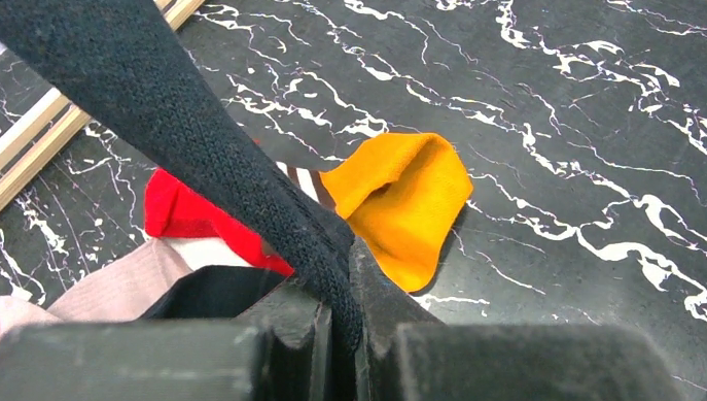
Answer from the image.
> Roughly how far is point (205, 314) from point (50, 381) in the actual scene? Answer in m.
0.263
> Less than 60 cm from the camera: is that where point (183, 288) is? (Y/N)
Y.
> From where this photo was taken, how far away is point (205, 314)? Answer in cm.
27.7
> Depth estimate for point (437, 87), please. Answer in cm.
38.6
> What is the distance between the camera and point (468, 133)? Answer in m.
0.365
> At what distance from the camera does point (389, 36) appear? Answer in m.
0.415
